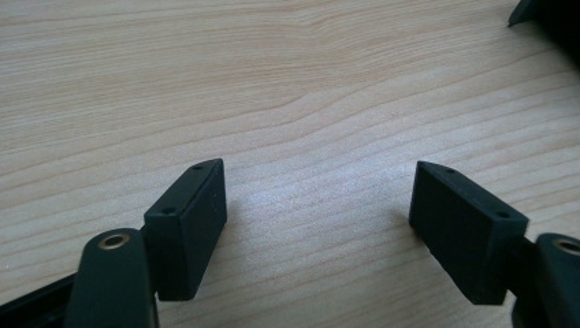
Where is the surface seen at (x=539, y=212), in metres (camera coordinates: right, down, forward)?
(0.096, 0.019, 0.113)

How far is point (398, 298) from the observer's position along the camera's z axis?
0.097 m

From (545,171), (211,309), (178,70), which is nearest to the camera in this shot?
(211,309)

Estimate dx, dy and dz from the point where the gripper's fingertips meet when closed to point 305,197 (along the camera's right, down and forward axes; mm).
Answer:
(-4, 5, 1)

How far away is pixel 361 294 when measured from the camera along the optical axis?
9.8 centimetres

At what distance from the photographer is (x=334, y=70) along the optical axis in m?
0.146

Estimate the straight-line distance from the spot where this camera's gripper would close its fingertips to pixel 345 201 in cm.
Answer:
1.3

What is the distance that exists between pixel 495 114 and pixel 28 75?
220 millimetres

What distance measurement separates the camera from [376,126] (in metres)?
0.131

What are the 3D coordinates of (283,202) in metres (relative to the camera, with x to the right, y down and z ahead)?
(-0.002, 0.015, 0.113)

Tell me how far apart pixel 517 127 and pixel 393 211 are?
7.4 cm

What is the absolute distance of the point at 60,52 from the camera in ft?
0.487

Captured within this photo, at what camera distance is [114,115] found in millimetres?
131

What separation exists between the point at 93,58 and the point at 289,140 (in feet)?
0.357

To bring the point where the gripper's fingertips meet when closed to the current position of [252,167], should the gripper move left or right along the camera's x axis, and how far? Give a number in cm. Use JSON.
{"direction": "left", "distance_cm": 2.5}

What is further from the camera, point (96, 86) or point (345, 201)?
point (96, 86)

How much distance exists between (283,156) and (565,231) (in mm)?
109

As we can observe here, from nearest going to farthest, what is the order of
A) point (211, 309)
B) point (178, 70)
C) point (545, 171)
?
1. point (211, 309)
2. point (545, 171)
3. point (178, 70)

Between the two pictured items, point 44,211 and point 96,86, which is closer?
point 44,211

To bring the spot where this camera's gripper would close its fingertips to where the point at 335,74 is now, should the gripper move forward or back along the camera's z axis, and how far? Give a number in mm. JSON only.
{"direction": "forward", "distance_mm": 31}

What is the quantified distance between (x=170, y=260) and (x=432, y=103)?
128mm

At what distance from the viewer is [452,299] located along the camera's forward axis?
0.319 ft

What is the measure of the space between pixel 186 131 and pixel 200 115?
0.033ft

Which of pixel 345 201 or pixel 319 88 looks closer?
pixel 345 201

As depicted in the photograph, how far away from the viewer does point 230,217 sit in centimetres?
11.0

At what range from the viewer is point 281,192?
116 mm

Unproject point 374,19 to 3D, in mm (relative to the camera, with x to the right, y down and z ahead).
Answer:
(47, -80, 164)
